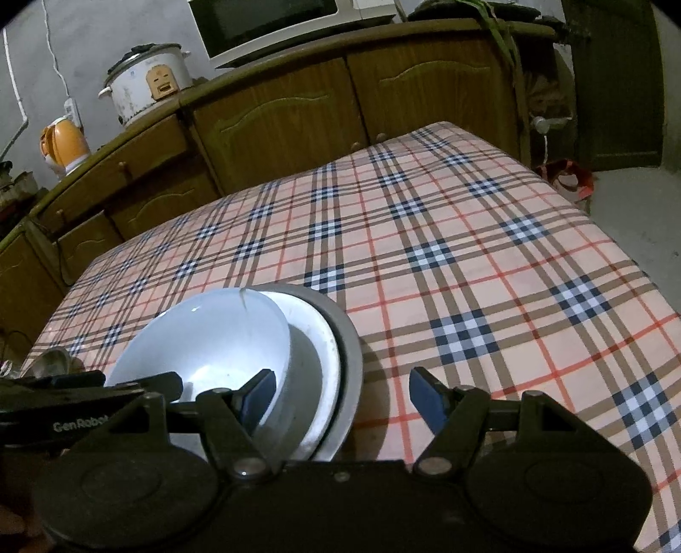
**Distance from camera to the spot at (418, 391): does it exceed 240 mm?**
Nope

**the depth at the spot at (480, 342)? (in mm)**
198 mm

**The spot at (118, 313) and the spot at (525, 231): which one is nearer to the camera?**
The spot at (525, 231)

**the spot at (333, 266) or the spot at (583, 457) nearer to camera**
The spot at (583, 457)

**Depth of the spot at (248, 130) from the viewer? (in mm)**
627 mm

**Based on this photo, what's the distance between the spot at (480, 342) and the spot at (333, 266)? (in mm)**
165 mm

